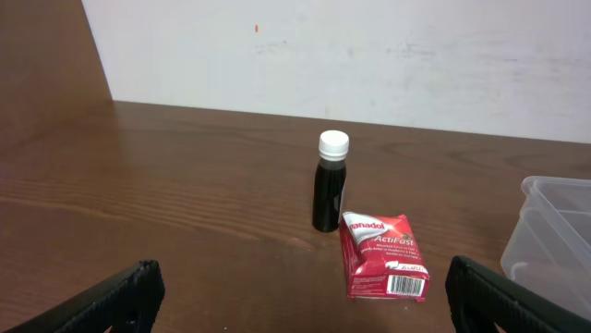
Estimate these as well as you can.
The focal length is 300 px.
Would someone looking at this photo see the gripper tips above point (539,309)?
Yes.
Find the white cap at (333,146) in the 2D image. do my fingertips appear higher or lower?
Lower.
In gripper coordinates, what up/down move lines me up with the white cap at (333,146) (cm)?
4.0 cm down.
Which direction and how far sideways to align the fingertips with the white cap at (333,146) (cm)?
3.6 cm right.
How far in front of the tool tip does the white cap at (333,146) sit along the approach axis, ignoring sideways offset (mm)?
Roughly 205 mm.
